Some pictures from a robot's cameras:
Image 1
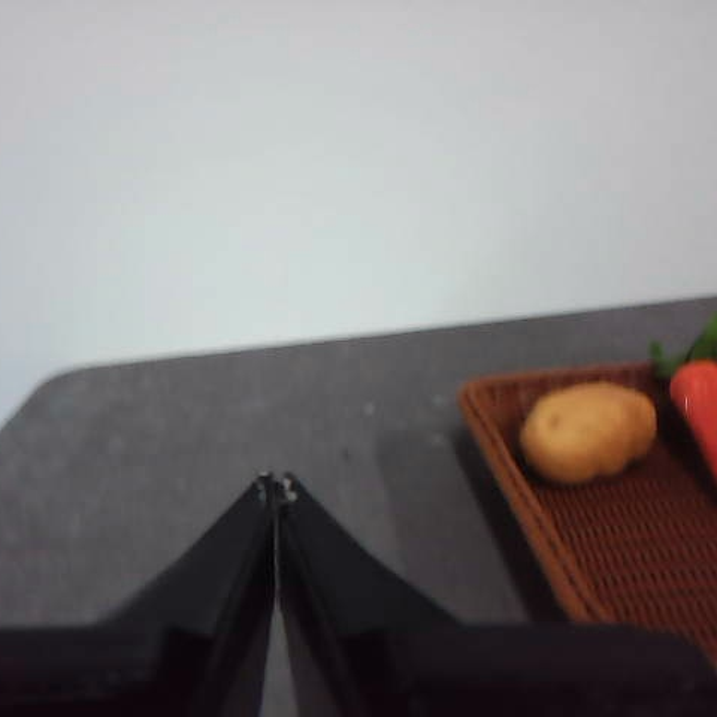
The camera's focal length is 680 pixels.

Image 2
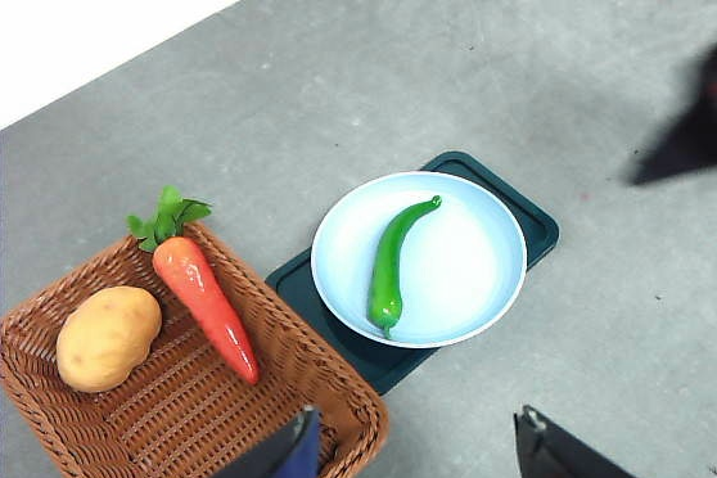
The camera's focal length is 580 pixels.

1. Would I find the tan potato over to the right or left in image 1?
right
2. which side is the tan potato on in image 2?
left
